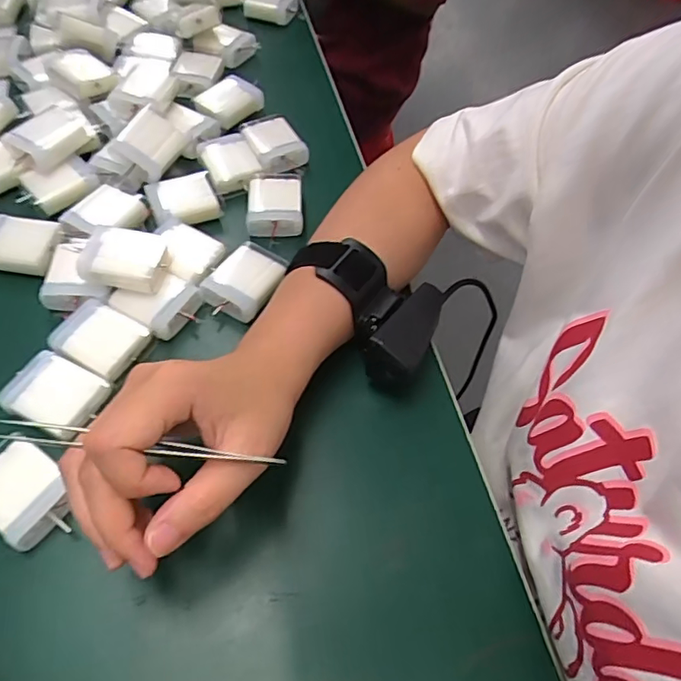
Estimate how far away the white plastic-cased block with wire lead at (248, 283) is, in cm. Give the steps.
Edges: (264, 248), (213, 315)
Physical span: about 5.8 cm
Span in pixels = sqrt((264 - 213)^2 + (315 - 248)^2) = 84 px
Focal length: about 540 px
Depth = focal length * physical span / span in pixels = 540 * 5.8 / 84 = 37.3 cm
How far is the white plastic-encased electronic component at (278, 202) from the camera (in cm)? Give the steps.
Edges: (274, 176), (273, 238)
Physical span: about 4.8 cm
Span in pixels = sqrt((274 - 273)^2 + (238 - 176)^2) = 62 px
Depth = focal length * physical span / span in pixels = 540 * 4.8 / 62 = 41.8 cm
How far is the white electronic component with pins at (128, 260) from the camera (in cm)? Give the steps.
Edges: (82, 250), (168, 267)
Physical span: about 5.8 cm
Span in pixels = sqrt((168 - 82)^2 + (267 - 250)^2) = 88 px
Depth = focal length * physical span / span in pixels = 540 * 5.8 / 88 = 35.6 cm
